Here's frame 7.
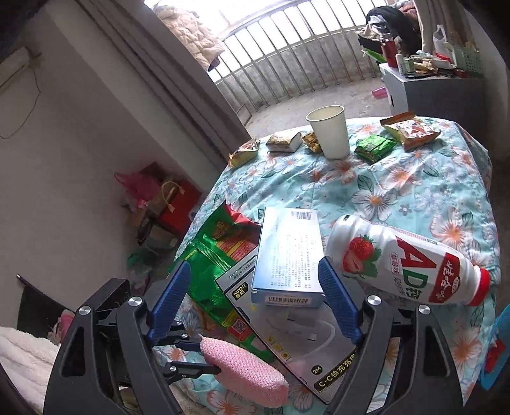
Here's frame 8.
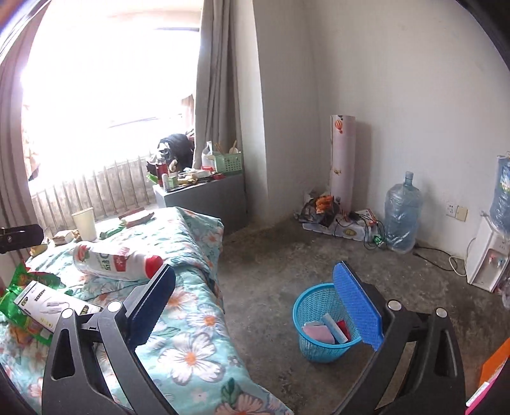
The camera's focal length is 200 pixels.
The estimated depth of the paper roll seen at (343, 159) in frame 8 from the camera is 1222 mm.
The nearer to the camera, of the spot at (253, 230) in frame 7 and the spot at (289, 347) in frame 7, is the spot at (289, 347) in frame 7.
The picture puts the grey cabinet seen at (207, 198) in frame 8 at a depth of 1220 mm.
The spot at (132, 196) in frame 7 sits 1283 mm from the camera.
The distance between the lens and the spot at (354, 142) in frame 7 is 327 mm.
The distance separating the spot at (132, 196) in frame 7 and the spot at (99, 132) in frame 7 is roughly 575 mm.
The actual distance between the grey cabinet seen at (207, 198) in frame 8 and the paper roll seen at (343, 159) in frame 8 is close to 949 mm.
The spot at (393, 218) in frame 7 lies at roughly 208 mm from the camera.
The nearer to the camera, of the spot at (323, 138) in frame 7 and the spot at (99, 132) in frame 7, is the spot at (323, 138) in frame 7.
